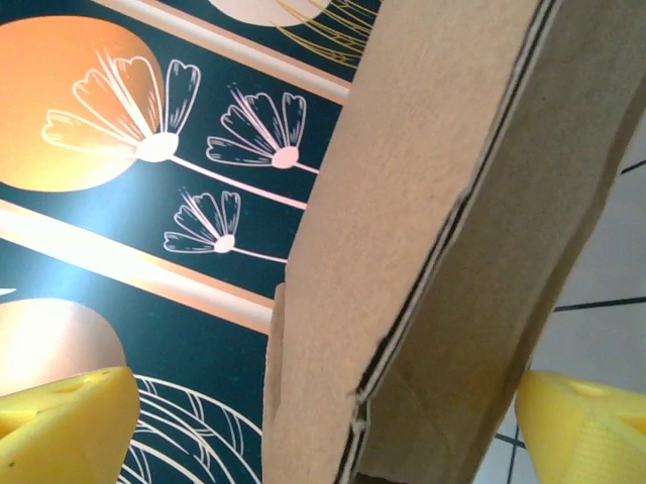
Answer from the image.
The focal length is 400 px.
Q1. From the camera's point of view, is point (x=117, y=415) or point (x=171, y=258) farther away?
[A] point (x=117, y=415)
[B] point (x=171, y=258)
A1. B

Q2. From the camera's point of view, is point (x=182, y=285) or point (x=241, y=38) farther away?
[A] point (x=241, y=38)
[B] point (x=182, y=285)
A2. A

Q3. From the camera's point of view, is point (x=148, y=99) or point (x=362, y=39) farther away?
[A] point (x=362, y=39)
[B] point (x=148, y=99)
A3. A

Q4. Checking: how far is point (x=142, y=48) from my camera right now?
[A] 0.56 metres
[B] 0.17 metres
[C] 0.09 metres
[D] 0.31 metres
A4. A

